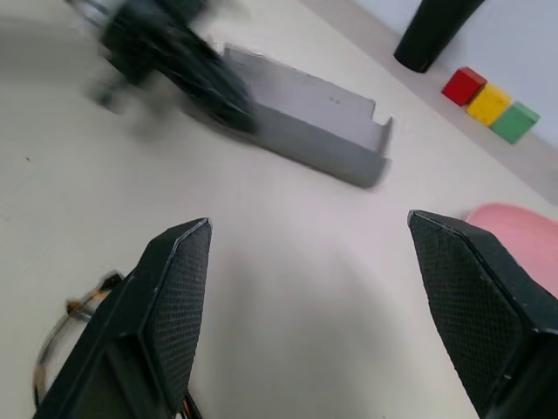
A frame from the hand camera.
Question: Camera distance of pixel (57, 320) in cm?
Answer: 13 centimeters.

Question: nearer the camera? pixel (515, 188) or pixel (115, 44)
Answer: Pixel (115, 44).

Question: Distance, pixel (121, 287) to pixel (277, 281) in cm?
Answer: 12 centimeters.

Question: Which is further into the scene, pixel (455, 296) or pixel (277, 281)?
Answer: Pixel (277, 281).

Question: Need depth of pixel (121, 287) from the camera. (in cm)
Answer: 6 centimeters.

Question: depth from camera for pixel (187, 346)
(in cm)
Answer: 8 centimeters.

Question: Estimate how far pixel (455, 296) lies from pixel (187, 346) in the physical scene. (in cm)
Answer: 6 centimeters.

